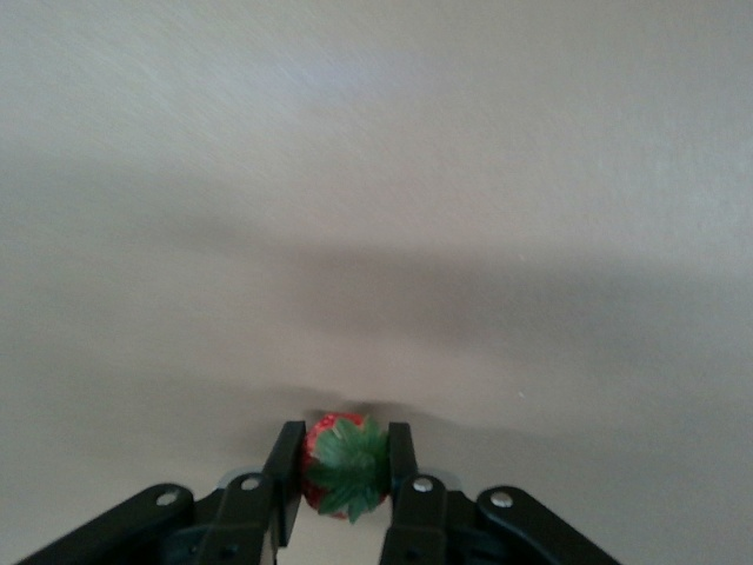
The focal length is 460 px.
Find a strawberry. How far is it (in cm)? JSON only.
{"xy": [344, 458], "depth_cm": 13.9}
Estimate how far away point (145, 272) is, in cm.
16.3
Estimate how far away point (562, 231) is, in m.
0.156
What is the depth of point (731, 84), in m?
0.145
